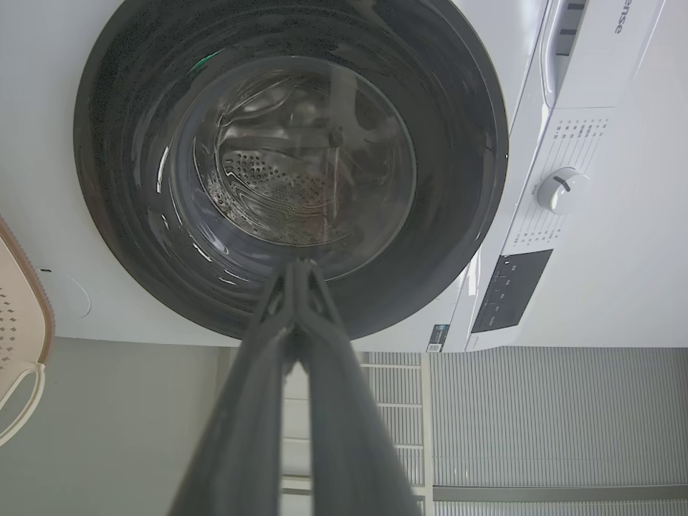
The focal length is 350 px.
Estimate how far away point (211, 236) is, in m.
0.519
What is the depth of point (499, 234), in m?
0.470
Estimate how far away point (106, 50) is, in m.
0.338
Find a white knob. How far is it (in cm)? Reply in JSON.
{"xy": [565, 187], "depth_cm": 41.5}
